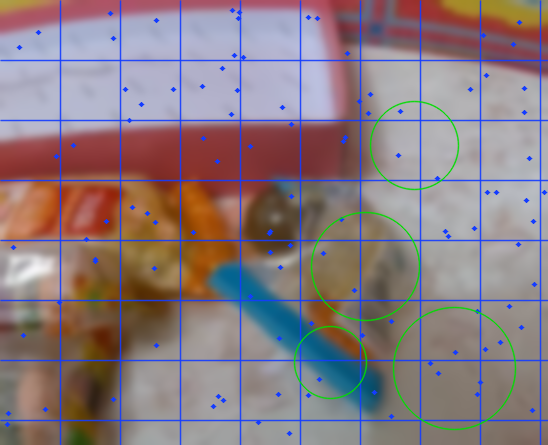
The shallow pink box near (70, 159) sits 16.8 centimeters from the camera.
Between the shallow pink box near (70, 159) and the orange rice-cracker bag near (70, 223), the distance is 3.5 centimeters.
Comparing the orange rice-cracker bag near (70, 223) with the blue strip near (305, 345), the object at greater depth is the orange rice-cracker bag.
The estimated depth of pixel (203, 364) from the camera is 13.2 centimeters.
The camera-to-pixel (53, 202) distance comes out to 15.1 centimeters.
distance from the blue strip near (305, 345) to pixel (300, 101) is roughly 14.8 centimeters
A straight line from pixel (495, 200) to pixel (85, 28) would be 26.6 centimeters long.
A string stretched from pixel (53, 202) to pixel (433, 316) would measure 12.1 centimeters.
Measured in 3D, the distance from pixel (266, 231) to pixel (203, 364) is 4.8 centimeters.
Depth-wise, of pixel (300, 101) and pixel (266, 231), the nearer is pixel (266, 231).
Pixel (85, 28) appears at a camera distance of 30.6 centimeters.
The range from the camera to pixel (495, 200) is 19.1 centimeters.
